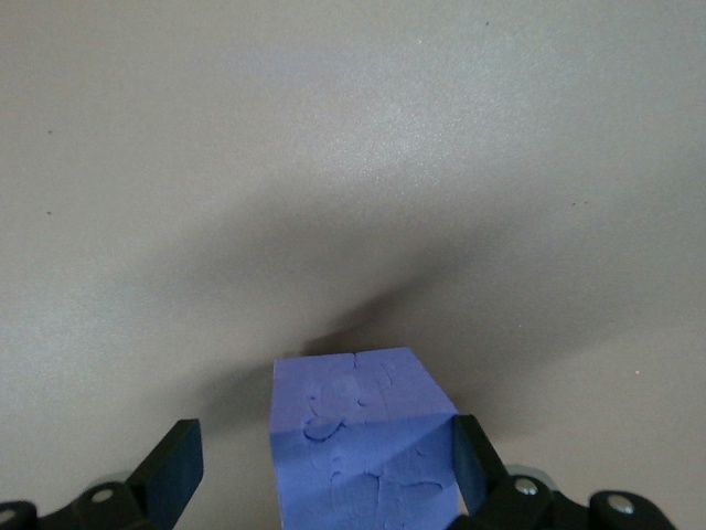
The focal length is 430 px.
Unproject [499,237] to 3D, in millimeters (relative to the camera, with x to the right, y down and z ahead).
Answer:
(63, -13, 187)

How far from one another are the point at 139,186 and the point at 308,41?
0.10m

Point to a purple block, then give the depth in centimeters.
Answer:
(365, 443), 13.7 centimeters

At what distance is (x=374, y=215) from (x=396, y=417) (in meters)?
0.09

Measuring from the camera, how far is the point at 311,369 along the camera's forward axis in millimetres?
175

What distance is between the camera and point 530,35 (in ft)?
0.57

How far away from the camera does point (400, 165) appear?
0.18 meters

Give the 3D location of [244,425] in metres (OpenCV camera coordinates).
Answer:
(-0.055, 0.078, 0.209)

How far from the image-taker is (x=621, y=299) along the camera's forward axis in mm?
189

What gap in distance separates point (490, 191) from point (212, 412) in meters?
0.17

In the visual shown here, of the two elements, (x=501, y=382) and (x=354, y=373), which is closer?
(x=354, y=373)

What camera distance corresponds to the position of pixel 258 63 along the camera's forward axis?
0.593ft

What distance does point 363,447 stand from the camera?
0.14 meters

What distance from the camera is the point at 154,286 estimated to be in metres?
0.20

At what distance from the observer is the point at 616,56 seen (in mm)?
172

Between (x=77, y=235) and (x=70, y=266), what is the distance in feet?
0.05

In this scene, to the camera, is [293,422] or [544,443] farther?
[544,443]
